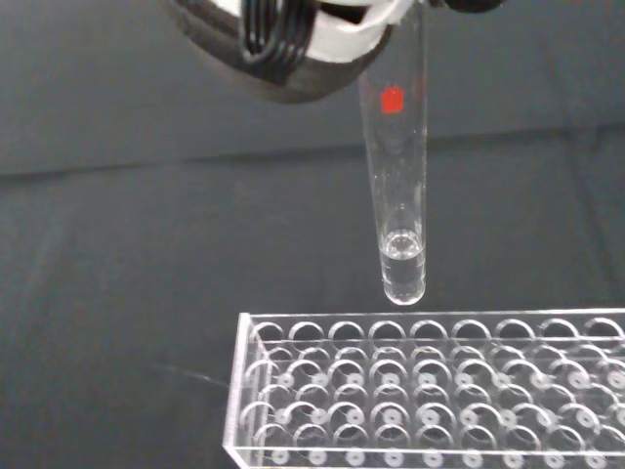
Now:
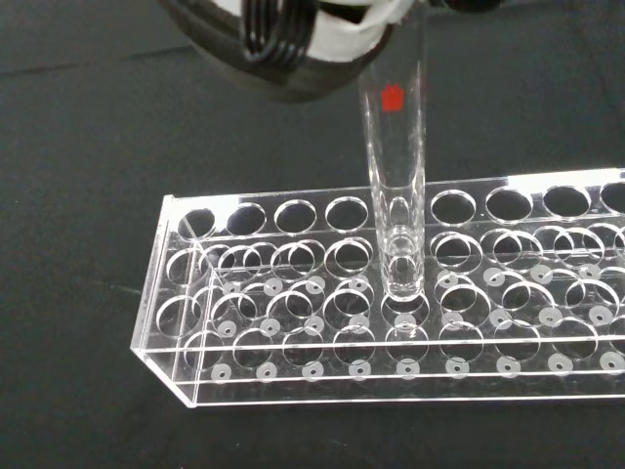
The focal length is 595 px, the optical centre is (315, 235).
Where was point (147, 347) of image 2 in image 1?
[236, 445]
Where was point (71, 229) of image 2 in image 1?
[148, 317]
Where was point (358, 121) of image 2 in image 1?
hidden
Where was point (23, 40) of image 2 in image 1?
[95, 135]
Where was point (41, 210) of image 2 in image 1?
[121, 299]
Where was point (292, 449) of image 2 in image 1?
out of view
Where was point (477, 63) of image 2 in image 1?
[487, 181]
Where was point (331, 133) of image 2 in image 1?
[365, 240]
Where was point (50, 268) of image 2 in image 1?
[132, 352]
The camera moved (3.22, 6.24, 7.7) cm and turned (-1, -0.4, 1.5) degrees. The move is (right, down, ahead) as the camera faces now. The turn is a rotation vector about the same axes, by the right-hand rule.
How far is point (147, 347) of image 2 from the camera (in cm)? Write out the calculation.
Same point in image 1: (236, 445)
Lens distortion: small
Corrected for the turn = (236, 445) rotated by (1, 0.4, -1.5) degrees = (246, 435)
Disparity in x = 246 − 147 = 99 px
Pixels from centre = 246 − 315 = -69 px
Depth = (focal length × move right − pixels from centre × move ahead) ÷ disparity = (595 × 3.22 − (-69) × 7.7) ÷ 99 = (1915.9 − (-531.3)) ÷ 99 = 2447.2 ÷ 99 = 24.7 cm
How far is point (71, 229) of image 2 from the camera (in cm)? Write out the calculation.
Same point in image 1: (148, 317)
Lens distortion: small
Corrected for the turn = (148, 317) rotated by (1, 0.4, -1.5) degrees = (155, 311)
Disparity in x = 155 − 71 = 84 px
Pixels from centre = 155 − 315 = -160 px
Depth = (focal length × move right − pixels from centre × move ahead) ÷ disparity = (595 × 3.22 − (-160) × 7.7) ÷ 84 = (1915.9 − (-1232)) ÷ 84 = 3147.9 ÷ 84 = 37.5 cm
